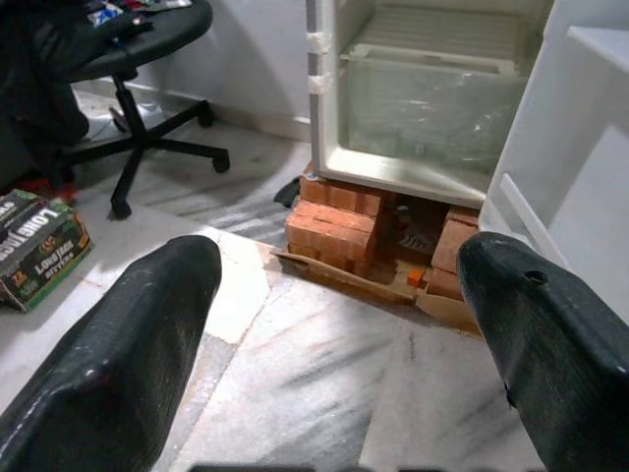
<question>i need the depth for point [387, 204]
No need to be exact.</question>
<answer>0.99 meters</answer>
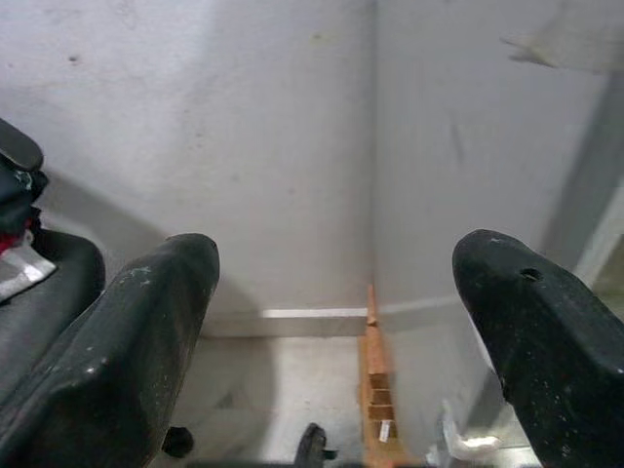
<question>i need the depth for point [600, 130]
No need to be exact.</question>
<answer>0.11 meters</answer>
